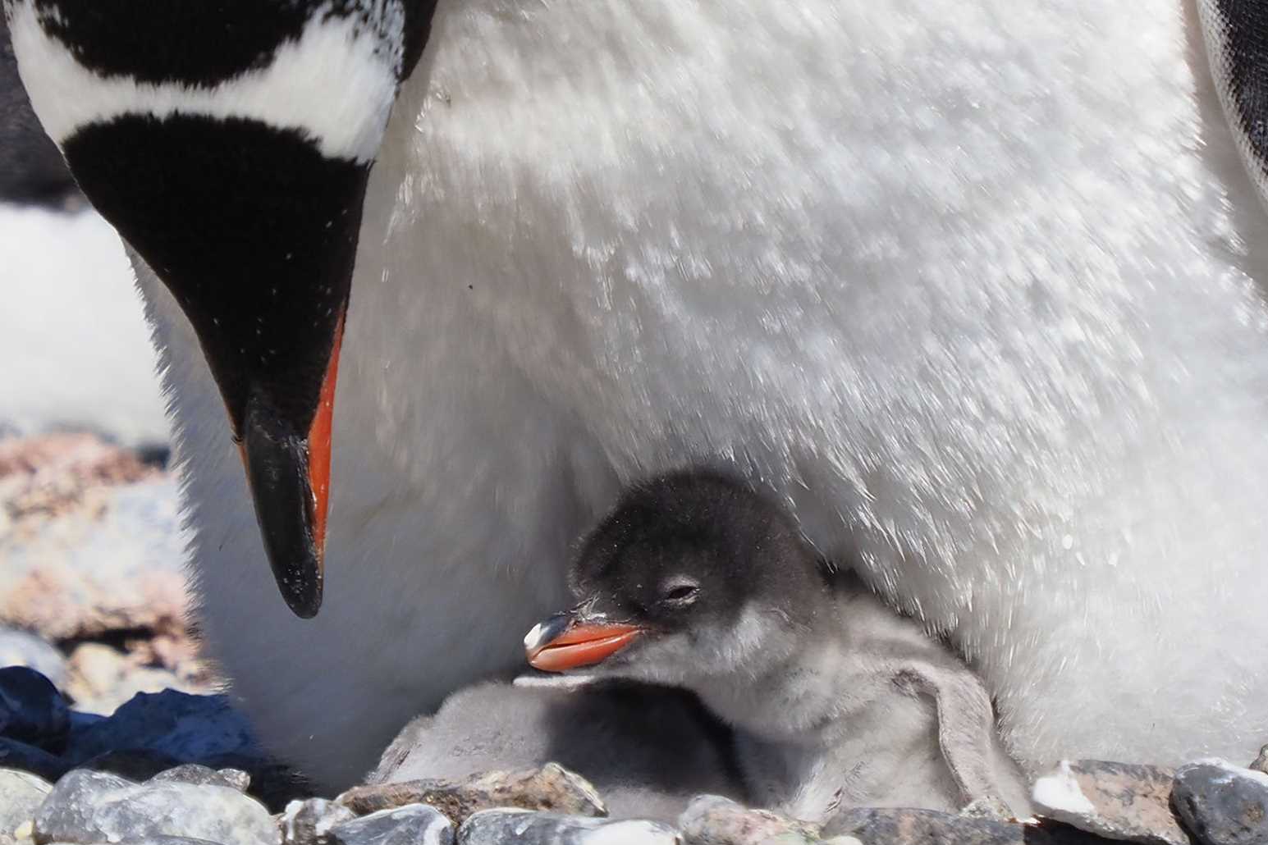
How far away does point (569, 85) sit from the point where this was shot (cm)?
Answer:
About 57.5 centimetres
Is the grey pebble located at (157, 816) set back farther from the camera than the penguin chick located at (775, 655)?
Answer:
No
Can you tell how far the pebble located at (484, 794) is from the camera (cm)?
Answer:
About 60.1 centimetres
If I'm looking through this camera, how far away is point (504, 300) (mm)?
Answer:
About 610 millimetres
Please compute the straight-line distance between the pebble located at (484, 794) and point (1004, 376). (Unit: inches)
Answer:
About 5.1 inches
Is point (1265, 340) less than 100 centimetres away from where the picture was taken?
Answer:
Yes
